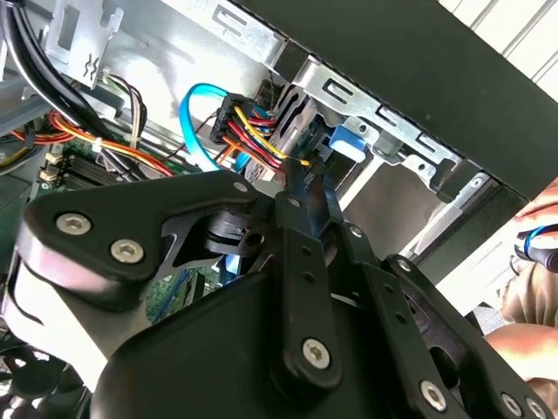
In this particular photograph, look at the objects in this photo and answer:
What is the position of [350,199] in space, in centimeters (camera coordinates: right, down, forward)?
(3.7, -0.4, 17.6)

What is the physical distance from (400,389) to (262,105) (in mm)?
242

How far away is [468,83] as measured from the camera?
0.127 m

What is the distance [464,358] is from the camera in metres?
0.091

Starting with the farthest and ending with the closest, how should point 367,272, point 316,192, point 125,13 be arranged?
1. point 125,13
2. point 316,192
3. point 367,272

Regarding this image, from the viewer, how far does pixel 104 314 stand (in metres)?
0.068

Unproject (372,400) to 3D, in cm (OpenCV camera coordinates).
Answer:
(1.9, 3.9, 6.9)

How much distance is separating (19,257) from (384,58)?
0.123m

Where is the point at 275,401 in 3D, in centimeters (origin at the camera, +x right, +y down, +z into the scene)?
(-0.1, 3.5, 6.1)

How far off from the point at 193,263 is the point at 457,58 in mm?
117

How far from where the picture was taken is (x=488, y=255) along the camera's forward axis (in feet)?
1.310

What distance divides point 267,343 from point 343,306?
0.092 ft

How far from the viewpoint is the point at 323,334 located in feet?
0.228

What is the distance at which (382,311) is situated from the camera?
8.4 centimetres

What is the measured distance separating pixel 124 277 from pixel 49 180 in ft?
0.947

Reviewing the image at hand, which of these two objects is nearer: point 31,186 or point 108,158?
point 108,158

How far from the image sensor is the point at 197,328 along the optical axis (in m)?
0.067

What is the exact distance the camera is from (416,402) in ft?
0.205

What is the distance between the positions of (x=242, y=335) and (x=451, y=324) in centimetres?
6.4

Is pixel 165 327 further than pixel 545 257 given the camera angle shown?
No

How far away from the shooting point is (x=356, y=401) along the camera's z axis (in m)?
0.067

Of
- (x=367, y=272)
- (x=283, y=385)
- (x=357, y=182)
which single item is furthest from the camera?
(x=357, y=182)

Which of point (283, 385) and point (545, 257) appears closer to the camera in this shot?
point (283, 385)
